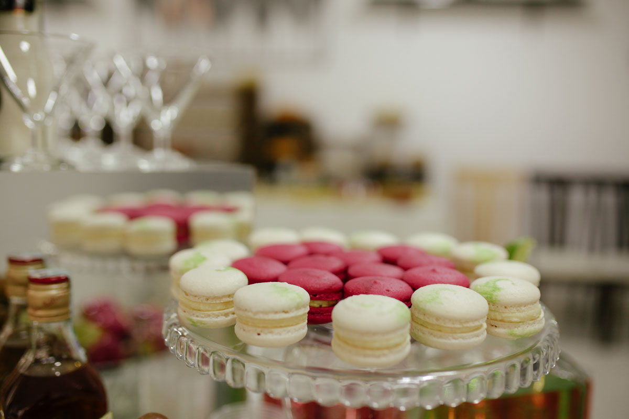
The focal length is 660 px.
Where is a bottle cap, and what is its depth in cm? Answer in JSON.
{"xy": [48, 295], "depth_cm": 40.3}
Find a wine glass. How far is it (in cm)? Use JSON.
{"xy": [122, 114], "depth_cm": 89.6}
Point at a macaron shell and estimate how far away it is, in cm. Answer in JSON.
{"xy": [370, 353], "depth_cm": 38.8}
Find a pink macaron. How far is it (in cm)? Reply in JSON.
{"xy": [379, 287], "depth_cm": 43.3}
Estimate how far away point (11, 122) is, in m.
0.544
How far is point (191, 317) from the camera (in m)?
0.436
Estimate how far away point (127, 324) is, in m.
0.676
